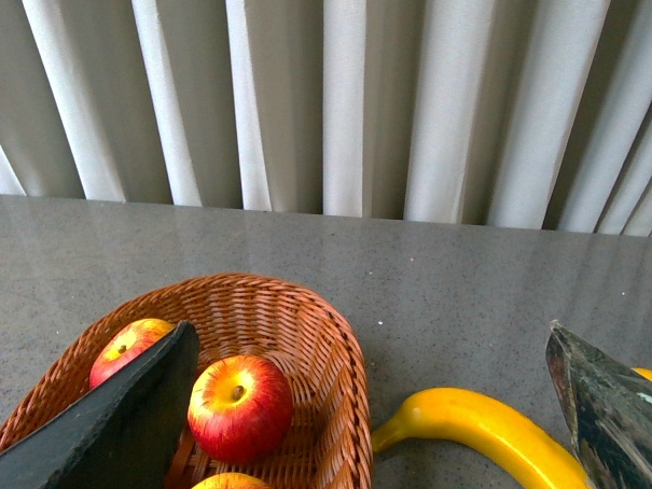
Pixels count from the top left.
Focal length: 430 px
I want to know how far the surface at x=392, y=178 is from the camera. 66.7 cm
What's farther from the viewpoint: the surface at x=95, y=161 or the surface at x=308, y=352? The surface at x=95, y=161
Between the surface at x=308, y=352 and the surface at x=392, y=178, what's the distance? 36.8 cm
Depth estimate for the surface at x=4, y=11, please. 59.5 cm
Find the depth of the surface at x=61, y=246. 60.8 cm
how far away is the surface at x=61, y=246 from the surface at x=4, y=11 33.2 cm
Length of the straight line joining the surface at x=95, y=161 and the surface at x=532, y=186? 67.4 cm
